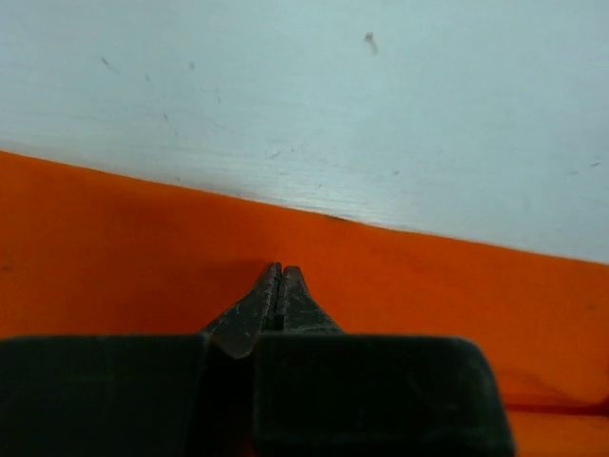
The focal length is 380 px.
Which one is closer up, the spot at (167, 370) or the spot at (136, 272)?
the spot at (167, 370)
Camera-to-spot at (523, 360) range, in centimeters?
20.8 cm
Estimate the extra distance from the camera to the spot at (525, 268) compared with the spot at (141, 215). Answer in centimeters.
4.4 cm
